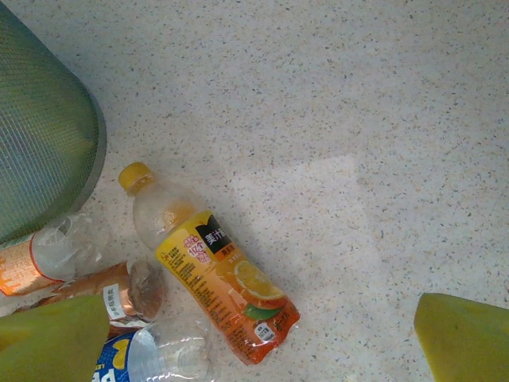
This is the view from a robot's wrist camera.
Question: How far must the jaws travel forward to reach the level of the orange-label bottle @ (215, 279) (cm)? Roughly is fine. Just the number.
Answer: 12

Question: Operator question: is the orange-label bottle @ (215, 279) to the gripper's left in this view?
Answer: Yes

